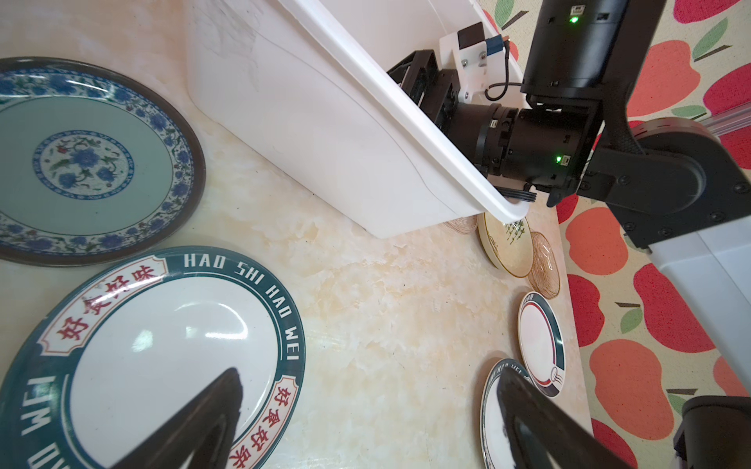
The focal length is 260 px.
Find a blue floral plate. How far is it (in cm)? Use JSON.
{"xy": [103, 174], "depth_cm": 20.7}
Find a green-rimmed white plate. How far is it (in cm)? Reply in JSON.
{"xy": [186, 313], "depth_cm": 21.6}
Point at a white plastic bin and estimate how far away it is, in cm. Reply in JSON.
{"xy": [288, 62], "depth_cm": 17.7}
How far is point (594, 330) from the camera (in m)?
0.689
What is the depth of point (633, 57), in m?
0.160
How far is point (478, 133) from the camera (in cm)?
23.0
